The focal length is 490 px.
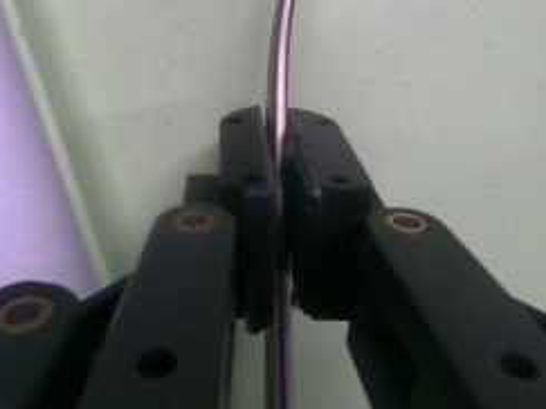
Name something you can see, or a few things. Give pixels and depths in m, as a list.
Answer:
- tray floor (493, 97): 0.125 m

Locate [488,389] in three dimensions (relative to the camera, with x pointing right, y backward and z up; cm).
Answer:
(2.2, -5.2, -1.9)

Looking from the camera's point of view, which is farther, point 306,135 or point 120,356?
point 306,135

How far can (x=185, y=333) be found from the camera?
0.057 metres

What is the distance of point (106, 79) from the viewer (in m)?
0.102

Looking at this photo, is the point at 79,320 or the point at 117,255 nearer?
the point at 79,320

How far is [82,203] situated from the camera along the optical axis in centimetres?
9.3

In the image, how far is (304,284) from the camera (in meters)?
0.087

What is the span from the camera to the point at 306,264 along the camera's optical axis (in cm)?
8.5

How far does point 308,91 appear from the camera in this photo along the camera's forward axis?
0.113m

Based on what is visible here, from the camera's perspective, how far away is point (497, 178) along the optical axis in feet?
0.408

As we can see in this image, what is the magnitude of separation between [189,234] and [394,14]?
0.260 ft

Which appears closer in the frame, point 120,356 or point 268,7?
point 120,356

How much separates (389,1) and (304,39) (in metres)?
0.024

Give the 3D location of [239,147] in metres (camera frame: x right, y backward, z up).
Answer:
(-0.006, -0.090, 0.011)

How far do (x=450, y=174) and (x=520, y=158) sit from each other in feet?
0.066

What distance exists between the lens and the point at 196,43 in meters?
0.107

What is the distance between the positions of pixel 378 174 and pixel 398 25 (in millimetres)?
37
